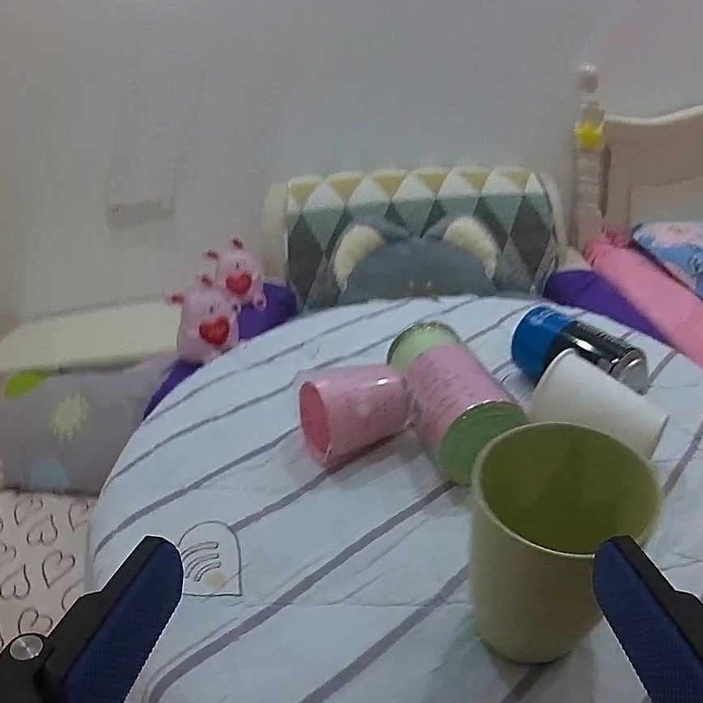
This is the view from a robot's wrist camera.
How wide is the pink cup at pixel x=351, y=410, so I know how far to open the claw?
8.3 cm
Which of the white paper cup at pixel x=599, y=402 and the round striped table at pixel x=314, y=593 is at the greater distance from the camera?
the white paper cup
